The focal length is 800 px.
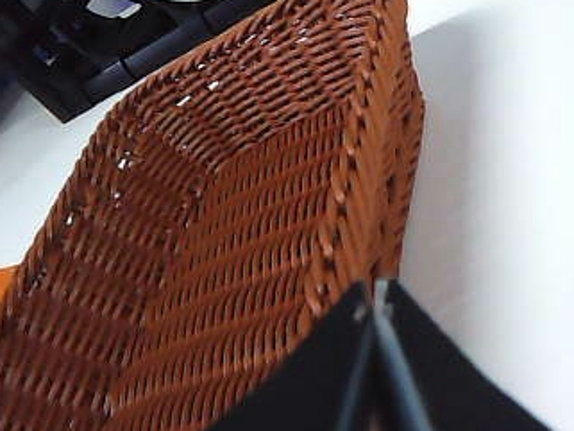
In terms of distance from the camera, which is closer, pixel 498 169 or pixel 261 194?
pixel 498 169

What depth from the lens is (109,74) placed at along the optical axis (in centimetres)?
70.4

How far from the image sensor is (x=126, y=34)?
0.73 metres

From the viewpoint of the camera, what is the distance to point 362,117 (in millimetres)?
276

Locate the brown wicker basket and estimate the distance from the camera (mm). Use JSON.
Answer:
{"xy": [227, 240], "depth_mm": 382}

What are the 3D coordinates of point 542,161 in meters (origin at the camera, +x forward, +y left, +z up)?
(0.296, -0.096, 0.020)

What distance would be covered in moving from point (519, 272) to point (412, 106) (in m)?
0.10

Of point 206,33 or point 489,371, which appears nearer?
point 489,371

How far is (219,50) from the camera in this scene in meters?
0.41

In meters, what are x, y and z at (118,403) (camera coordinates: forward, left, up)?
(0.351, 0.068, -0.077)

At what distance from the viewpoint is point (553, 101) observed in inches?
12.43

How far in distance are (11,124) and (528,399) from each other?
0.73 meters

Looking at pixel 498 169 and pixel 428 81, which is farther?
pixel 428 81

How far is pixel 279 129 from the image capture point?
0.42 metres

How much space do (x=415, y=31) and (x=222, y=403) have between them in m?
0.23

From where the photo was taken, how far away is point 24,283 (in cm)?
35.9

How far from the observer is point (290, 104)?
414 millimetres

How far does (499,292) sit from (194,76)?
0.22 m
